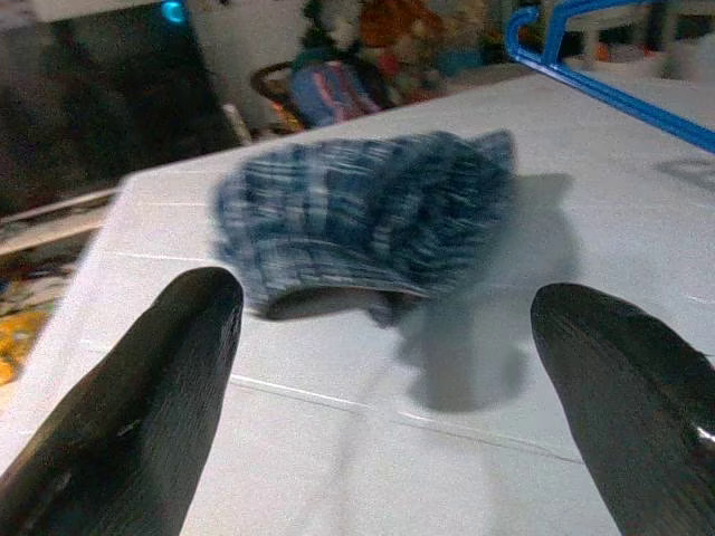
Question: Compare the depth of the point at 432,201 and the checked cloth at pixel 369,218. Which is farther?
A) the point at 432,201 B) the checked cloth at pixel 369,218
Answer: A

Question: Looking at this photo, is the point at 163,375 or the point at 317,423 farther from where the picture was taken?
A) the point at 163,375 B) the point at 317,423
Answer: B

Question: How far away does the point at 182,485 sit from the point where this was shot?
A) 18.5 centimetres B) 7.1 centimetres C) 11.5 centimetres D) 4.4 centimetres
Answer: B

